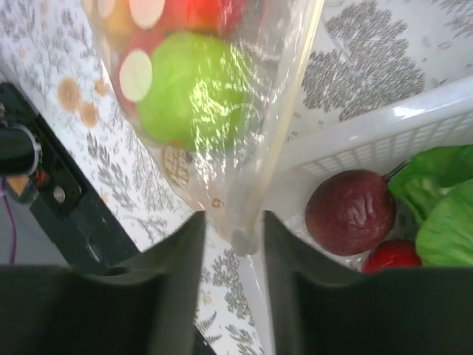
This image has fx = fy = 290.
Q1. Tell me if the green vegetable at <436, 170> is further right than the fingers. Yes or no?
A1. yes

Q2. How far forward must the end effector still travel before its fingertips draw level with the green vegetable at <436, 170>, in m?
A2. 0.043m

